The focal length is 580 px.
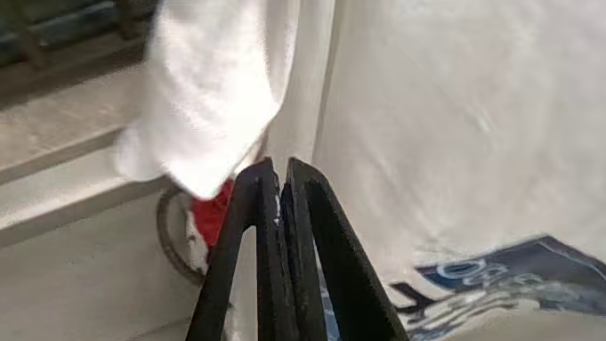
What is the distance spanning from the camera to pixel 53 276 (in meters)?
0.988

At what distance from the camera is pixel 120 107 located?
832 millimetres

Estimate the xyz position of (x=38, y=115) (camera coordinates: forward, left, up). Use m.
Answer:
(0.814, 0.387, 0.082)

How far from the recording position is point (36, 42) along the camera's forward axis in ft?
2.499

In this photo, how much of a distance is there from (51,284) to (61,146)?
1.042 feet

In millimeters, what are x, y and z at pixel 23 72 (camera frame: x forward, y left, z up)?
(791, 398, 140)

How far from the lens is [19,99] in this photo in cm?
80.7

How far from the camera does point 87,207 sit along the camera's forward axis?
100.8 centimetres

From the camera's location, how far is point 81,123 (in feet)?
2.676

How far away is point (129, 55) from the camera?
2.732ft

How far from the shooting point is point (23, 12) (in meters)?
0.745

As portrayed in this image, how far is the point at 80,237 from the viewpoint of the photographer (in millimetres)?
1019

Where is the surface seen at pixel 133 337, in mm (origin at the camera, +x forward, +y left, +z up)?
(951, 291, -286)

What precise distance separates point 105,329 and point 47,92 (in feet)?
1.359
